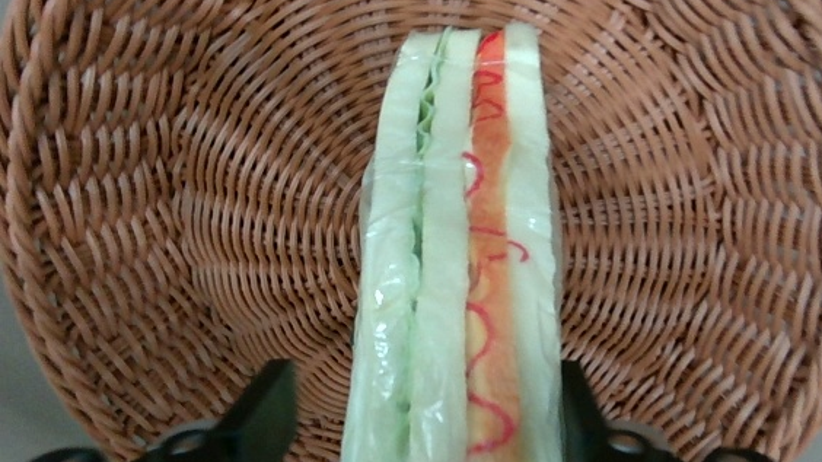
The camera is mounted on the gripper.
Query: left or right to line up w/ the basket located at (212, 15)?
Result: From what I can see, left.
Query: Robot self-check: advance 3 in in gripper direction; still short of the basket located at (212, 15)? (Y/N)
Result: N
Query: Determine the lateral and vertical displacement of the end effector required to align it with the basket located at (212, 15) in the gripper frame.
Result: Move the gripper 3.2 in to the left and 4.3 in up.
